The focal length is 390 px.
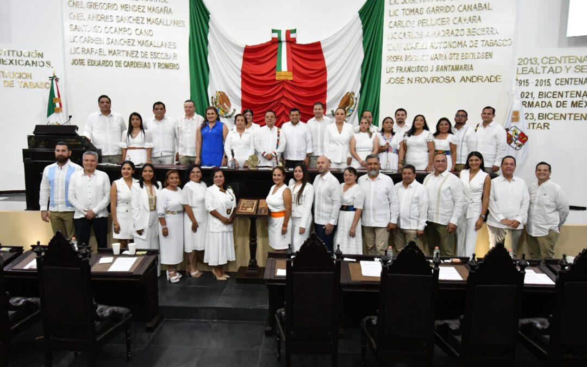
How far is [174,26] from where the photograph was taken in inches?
332

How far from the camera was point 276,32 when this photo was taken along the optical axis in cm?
824

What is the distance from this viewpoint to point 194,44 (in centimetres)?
834

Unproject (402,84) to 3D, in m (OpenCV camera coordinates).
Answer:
(2.28, -2.08, 8.09)

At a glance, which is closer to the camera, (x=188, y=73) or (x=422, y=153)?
(x=422, y=153)

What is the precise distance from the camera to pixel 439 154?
16.3ft

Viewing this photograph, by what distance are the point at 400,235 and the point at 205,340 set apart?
110 inches

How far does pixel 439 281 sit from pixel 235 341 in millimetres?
2091

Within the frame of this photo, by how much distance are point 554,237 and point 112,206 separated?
19.2ft

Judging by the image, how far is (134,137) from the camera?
6.25 m

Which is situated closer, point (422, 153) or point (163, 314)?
point (163, 314)

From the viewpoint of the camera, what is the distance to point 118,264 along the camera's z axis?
3826mm

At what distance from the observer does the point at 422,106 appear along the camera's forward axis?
26.6ft

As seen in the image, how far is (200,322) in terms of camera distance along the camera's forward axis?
438 cm

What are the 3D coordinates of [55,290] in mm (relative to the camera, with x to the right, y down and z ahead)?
(-1823, 819, 2961)

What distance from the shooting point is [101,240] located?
17.5 feet

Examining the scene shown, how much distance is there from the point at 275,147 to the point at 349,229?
2428 mm

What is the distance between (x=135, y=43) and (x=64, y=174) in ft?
14.2

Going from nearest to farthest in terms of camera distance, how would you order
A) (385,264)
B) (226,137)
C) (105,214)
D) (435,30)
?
1. (385,264)
2. (105,214)
3. (226,137)
4. (435,30)

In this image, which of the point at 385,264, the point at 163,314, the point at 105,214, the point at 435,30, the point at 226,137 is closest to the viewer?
the point at 385,264

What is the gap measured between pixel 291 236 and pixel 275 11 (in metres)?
5.40

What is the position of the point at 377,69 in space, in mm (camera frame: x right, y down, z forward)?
(1753, -2382, 8078)
